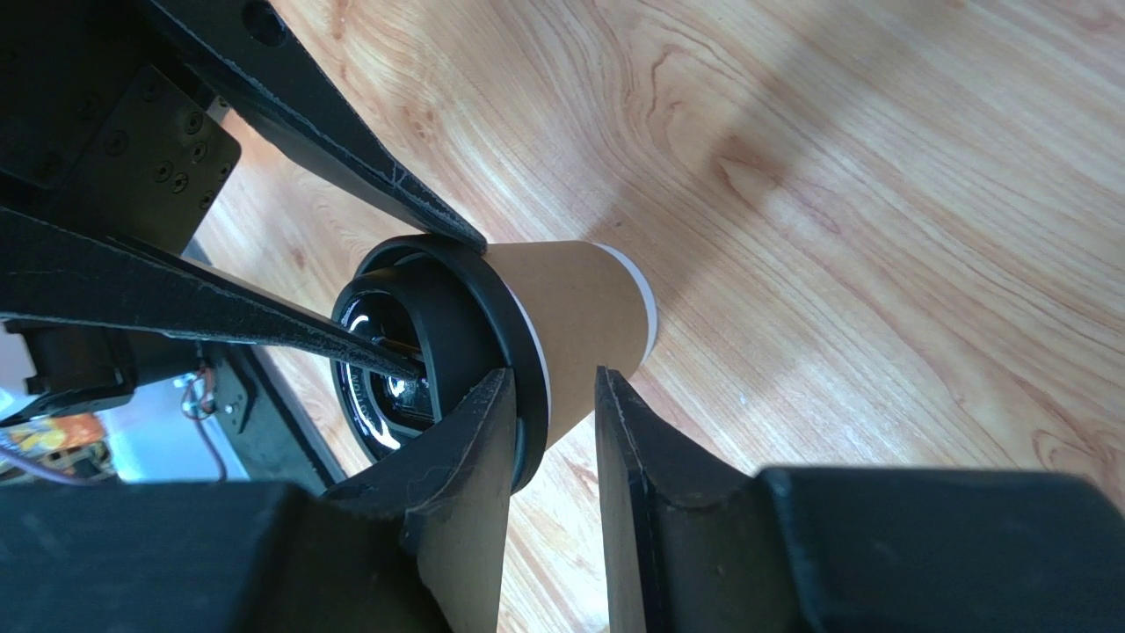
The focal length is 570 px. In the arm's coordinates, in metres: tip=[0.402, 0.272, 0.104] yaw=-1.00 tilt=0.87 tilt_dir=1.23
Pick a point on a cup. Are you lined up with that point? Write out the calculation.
Cup: pixel (569, 303)
Going straight down, the gripper lands at: (695, 312)
Error right in the image ≈ -0.017 m
Error up in the image ≈ 0.013 m
Image right, in the arm's axes = (cos(yaw), sin(yaw)) = (cos(-1.00), sin(-1.00)) = (0.540, -0.841)
Image up, in the arm's axes = (-sin(yaw), cos(yaw)) = (0.841, 0.540)
Move = error right × image right + error up × image up = -0.017 × (0.540, -0.841) + 0.013 × (0.841, 0.540) = (0.002, 0.021) m
Goal = tip + move = (0.402, 0.272) + (0.002, 0.021) = (0.404, 0.293) m
Length of the move = √(0.002² + 0.021²) = 0.021 m
Lined up (within 0.02 m)? 0.021 ≥ 0.02, so no
